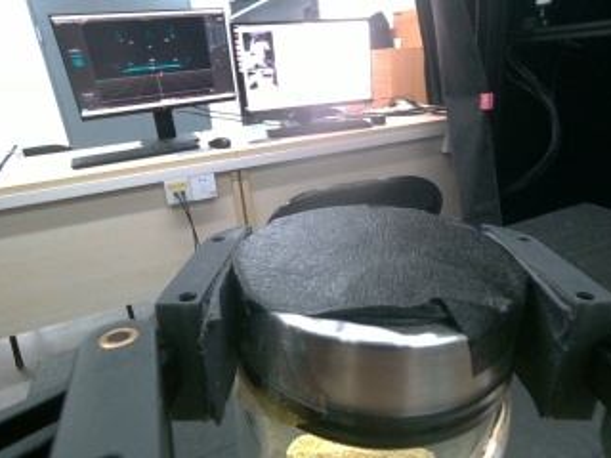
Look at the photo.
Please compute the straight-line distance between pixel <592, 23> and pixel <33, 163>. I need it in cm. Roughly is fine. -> roughly 183 centimeters
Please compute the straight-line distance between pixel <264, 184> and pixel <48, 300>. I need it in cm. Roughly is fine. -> roughly 81 centimeters
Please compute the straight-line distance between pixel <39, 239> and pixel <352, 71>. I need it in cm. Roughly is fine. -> roughly 134 centimeters
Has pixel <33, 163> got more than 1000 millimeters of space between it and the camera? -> Yep
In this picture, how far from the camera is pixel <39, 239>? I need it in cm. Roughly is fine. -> It's about 132 centimeters away.
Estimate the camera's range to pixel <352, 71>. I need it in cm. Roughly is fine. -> Close to 180 centimeters.
